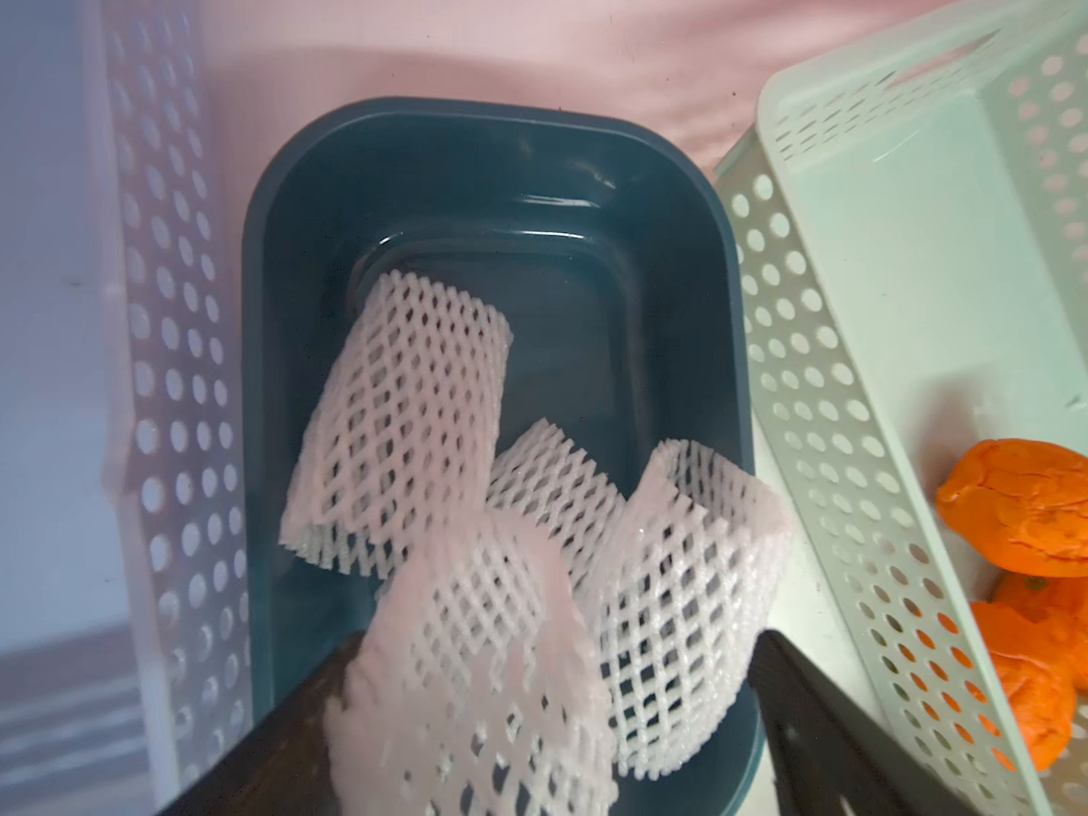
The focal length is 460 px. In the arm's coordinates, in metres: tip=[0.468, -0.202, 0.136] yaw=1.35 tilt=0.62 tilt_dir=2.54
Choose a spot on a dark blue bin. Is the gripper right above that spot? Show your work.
Dark blue bin: at (558, 213)
Spot straight below the gripper: (500, 548)
Gap right in the picture: about 0.023 m
Gap up in the picture: about 0.140 m
Picture right, in the arm's axes = (cos(yaw), sin(yaw)) = (cos(1.35), sin(1.35)) = (0.219, 0.976)
Picture up, in the arm's axes = (-sin(yaw), cos(yaw)) = (-0.976, 0.219)
Move = gap right * picture right + gap up * picture up = 0.023 * (0.219, 0.976) + 0.140 * (-0.976, 0.219) = (-0.132, 0.053) m
New position = tip + move = (0.468, -0.202) + (-0.132, 0.053) = (0.336, -0.149) m
Length of the move = sqrt((-0.132)^2 + 0.053^2) = 0.142 m
Lined up (within 0.02 m)? 0.142 >= 0.02, so no
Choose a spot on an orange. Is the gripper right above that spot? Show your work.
Orange: at (1034, 505)
Spot straight below the gripper: (500, 548)
Gap right in the picture: about 0.248 m
Gap up in the picture: about 0.016 m
Picture right, in the arm's axes = (cos(yaw), sin(yaw)) = (cos(1.35), sin(1.35)) = (0.219, 0.976)
Picture up, in the arm's axes = (-sin(yaw), cos(yaw)) = (-0.976, 0.219)
Move = gap right * picture right + gap up * picture up = 0.248 * (0.219, 0.976) + 0.016 * (-0.976, 0.219) = (0.039, 0.246) m
New position = tip + move = (0.468, -0.202) + (0.039, 0.246) = (0.507, 0.044) m
Length of the move = sqrt(0.039^2 + 0.246^2) = 0.249 m
Lined up (within 0.02 m)? 0.249 >= 0.02, so no
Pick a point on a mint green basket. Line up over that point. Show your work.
Mint green basket: at (962, 185)
Spot straight below the gripper: (500, 548)
Gap right in the picture: about 0.283 m
Gap up in the picture: about 0.194 m
Picture right, in the arm's axes = (cos(yaw), sin(yaw)) = (cos(1.35), sin(1.35)) = (0.219, 0.976)
Picture up, in the arm's axes = (-sin(yaw), cos(yaw)) = (-0.976, 0.219)
Move = gap right * picture right + gap up * picture up = 0.283 * (0.219, 0.976) + 0.194 * (-0.976, 0.219) = (-0.127, 0.319) m
New position = tip + move = (0.468, -0.202) + (-0.127, 0.319) = (0.341, 0.117) m
Length of the move = sqrt((-0.127)^2 + 0.319^2) = 0.343 m
Lined up before the move (within 0.02 m)? 0.343 >= 0.02, so no
